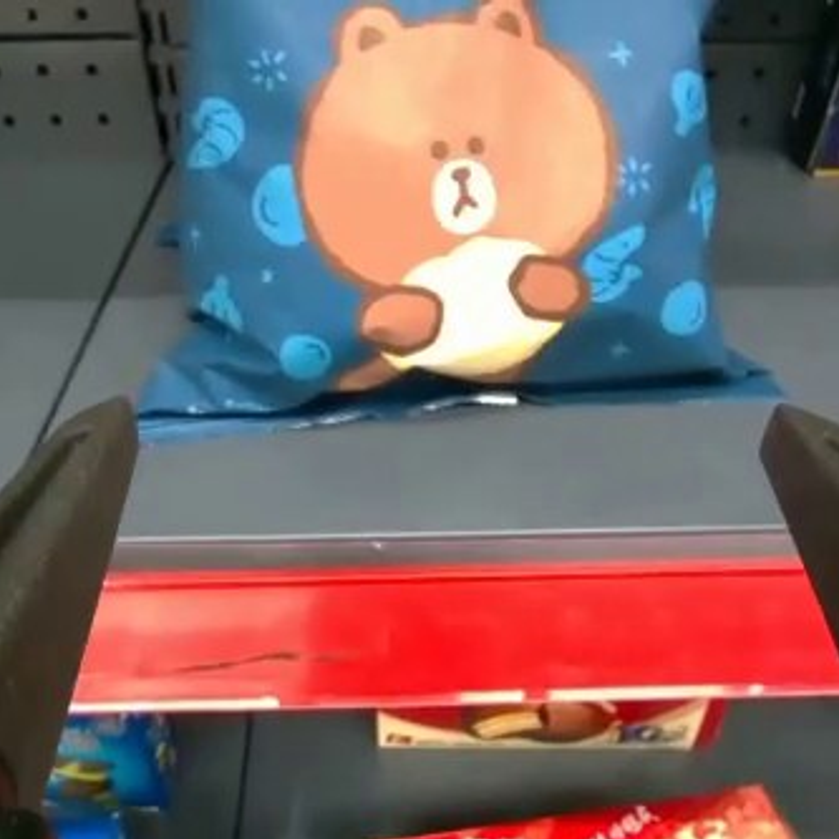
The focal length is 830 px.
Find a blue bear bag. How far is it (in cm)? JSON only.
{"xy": [439, 205], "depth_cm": 23.5}
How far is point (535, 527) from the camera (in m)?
0.239
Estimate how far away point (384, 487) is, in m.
0.253
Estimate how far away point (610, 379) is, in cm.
28.4
